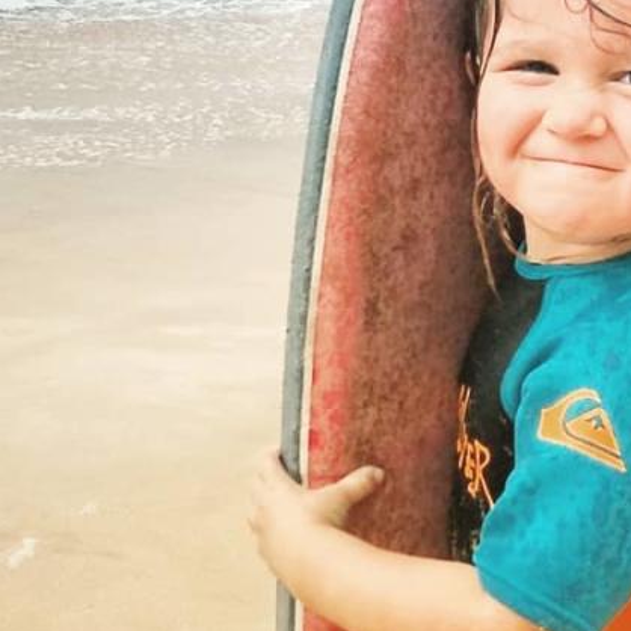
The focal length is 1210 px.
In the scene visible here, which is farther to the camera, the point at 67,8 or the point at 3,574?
the point at 67,8

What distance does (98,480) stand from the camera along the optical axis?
3057 mm

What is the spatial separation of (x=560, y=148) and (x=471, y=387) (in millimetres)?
242

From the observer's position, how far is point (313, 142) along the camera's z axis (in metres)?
1.07

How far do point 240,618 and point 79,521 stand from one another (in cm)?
56

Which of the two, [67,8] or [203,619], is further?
[67,8]

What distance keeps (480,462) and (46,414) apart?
97.7 inches

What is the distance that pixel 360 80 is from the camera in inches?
41.0

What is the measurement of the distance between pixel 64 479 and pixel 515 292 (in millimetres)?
2174

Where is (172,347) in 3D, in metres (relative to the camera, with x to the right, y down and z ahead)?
(-0.44, 0.11, 3.81)

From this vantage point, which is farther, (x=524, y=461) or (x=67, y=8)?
(x=67, y=8)

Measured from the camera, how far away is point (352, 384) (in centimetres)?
107

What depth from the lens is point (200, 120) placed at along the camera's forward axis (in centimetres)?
636

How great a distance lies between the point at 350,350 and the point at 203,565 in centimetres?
174

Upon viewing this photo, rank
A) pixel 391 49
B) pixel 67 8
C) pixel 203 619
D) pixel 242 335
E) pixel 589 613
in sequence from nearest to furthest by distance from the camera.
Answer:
pixel 589 613, pixel 391 49, pixel 203 619, pixel 242 335, pixel 67 8

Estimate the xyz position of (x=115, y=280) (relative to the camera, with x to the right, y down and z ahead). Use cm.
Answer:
(-69, -12, 435)

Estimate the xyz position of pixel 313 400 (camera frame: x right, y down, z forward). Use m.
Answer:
(0.00, 0.08, 1.07)

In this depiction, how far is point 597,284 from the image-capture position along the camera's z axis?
962 millimetres

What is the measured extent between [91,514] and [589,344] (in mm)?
2185

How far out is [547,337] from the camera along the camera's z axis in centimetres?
95

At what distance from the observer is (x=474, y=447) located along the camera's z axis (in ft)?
3.54

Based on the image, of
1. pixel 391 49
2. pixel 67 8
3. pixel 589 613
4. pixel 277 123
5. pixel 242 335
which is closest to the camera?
pixel 589 613

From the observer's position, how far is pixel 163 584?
264 centimetres
